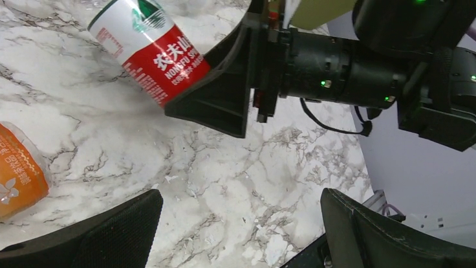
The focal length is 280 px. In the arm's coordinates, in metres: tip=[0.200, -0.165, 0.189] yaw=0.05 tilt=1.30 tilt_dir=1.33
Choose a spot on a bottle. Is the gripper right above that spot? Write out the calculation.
Bottle: at (14, 177)
Spot straight below the gripper: (108, 218)
Gap right in the picture ≈ -0.083 m
Gap up in the picture ≈ 0.016 m
Picture right, in the arm's axes = (cos(yaw), sin(yaw)) = (cos(0.05), sin(0.05)) = (0.999, 0.050)
Picture up, in the arm's axes = (-sin(yaw), cos(yaw)) = (-0.050, 0.999)
Move = gap right × picture right + gap up × picture up = -0.083 × (0.999, 0.050) + 0.016 × (-0.050, 0.999) = (-0.084, 0.012) m
Target = tip + move = (0.200, -0.165) + (-0.084, 0.012) = (0.116, -0.153) m
Distance to move = √((-0.084)² + 0.012²) = 0.085 m
Lined up (within 0.02 m)? 0.085 ≥ 0.02, so no
